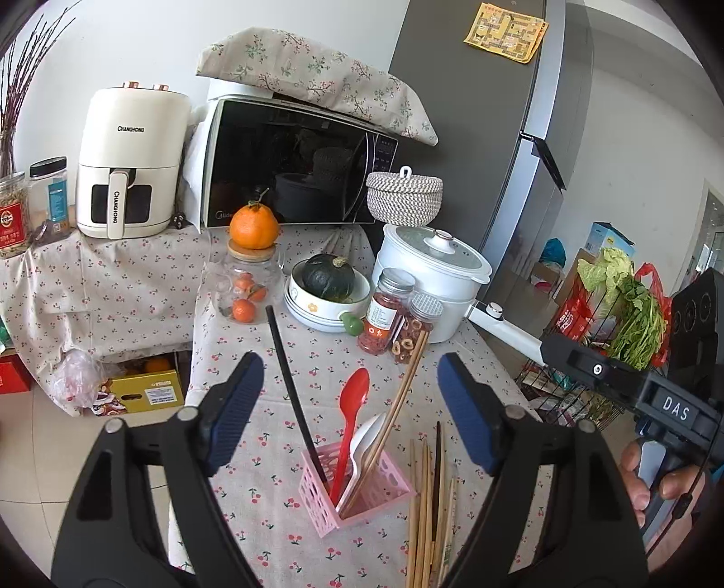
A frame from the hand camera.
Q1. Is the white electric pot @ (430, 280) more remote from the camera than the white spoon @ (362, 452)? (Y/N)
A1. Y.

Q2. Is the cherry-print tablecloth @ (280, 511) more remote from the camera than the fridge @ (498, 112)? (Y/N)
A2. N.

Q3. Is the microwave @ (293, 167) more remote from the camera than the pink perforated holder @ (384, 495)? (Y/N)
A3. Y.

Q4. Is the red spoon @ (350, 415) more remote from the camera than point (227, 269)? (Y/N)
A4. N.

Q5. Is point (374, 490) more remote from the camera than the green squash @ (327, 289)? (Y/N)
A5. N.

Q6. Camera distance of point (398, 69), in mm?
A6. 767

